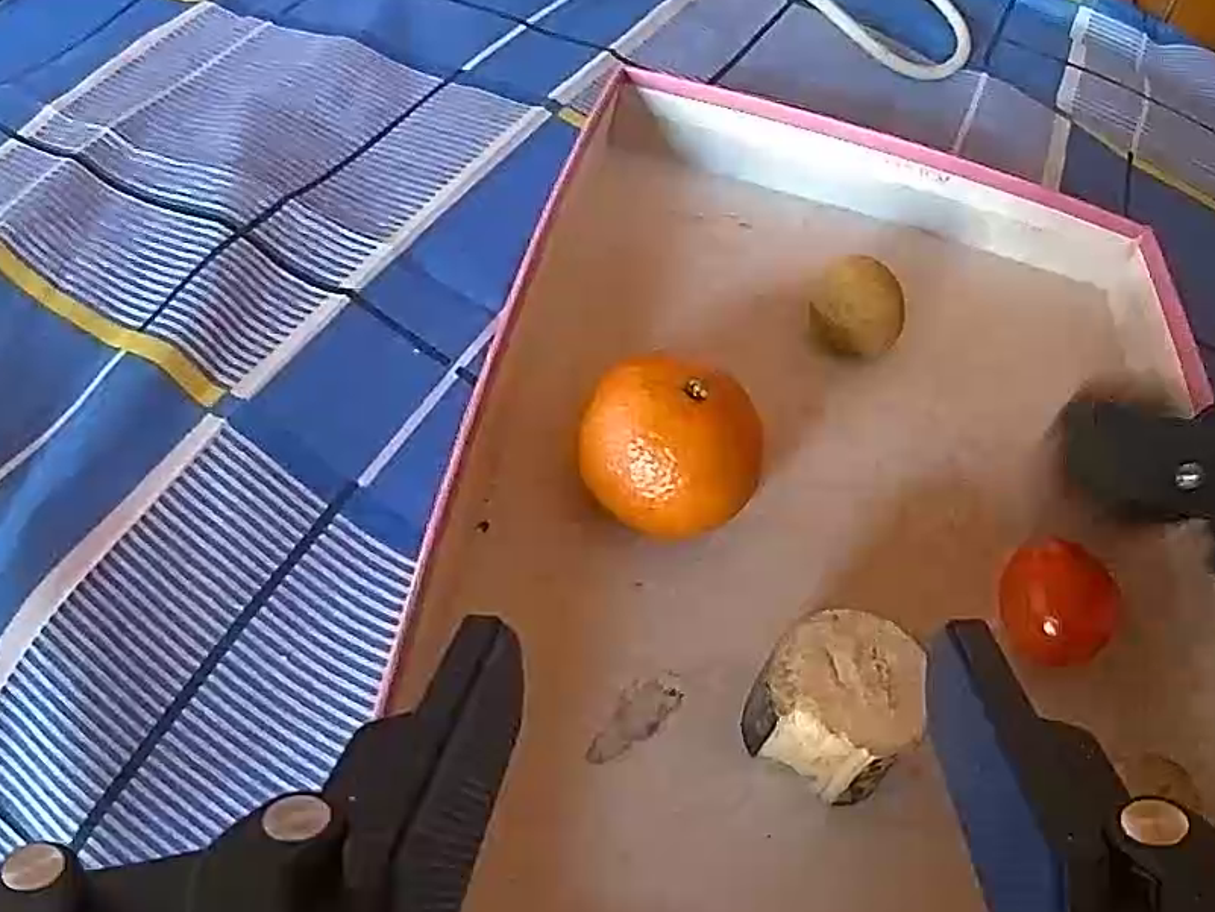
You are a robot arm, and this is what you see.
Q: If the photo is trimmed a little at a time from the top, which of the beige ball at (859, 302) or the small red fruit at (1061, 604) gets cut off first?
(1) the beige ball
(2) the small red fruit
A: 1
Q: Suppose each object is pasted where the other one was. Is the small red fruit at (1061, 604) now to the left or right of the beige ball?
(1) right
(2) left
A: 2
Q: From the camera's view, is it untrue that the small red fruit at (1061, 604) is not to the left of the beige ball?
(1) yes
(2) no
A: 2
